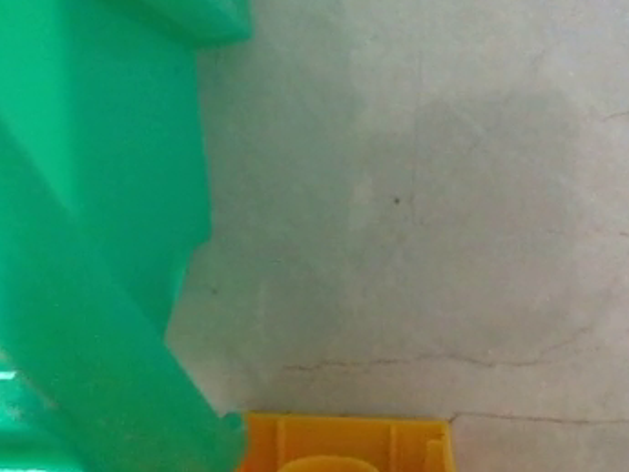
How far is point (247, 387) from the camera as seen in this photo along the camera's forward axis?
0.107 meters

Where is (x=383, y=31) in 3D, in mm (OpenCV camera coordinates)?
(9, -28, 99)

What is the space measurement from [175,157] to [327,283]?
29 mm

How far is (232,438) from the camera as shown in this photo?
0.075 meters

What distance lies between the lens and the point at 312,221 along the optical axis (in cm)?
10.3

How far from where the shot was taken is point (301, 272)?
0.104 m

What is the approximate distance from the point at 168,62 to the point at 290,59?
2.0cm

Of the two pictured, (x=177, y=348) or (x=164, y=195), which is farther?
(x=177, y=348)

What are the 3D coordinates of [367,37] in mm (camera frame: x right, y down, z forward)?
(7, -27, 100)

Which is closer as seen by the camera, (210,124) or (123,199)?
(123,199)

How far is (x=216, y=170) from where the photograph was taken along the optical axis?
0.105m

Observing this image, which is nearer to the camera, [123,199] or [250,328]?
[123,199]

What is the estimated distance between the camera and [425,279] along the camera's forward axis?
101 millimetres

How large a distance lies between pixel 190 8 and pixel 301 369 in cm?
5.2

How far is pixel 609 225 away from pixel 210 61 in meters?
0.060

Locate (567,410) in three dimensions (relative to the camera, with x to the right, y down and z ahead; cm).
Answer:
(3.5, 2.4, 9.8)

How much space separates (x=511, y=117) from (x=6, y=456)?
7.4cm

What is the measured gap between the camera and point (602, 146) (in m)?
0.095

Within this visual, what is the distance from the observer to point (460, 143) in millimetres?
98

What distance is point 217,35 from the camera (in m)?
0.096
